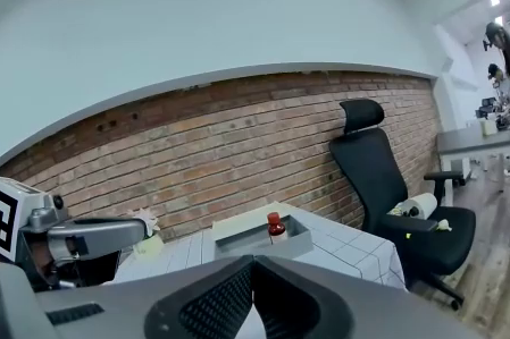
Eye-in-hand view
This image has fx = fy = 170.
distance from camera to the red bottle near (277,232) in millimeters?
414 mm
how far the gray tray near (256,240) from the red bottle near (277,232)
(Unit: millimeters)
126 mm
